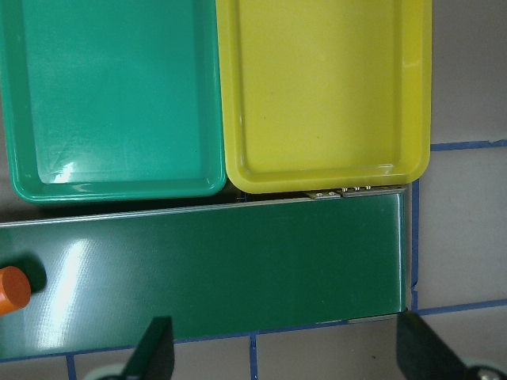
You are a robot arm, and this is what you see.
Quick check: fingertips to the green tray at (112,81), along the approach axis, how far, in m?
0.303 meters

does the gripper need to shift left to line up with the green tray at (112,81)
Answer yes or no.
Yes

